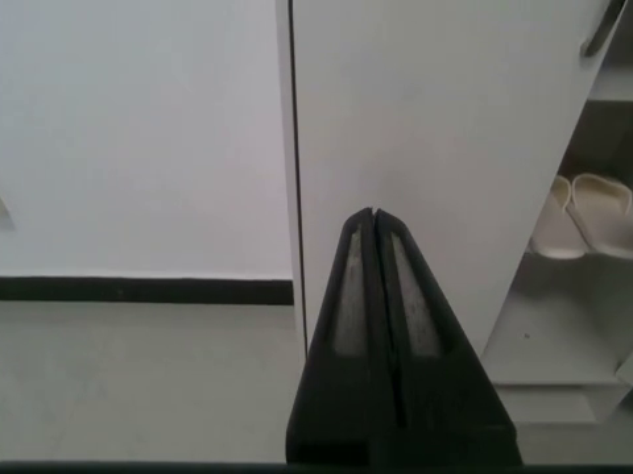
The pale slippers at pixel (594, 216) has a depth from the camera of 622mm.
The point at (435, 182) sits 434mm from the camera.
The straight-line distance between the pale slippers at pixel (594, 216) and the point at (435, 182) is 347mm.
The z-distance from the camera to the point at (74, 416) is 828mm.
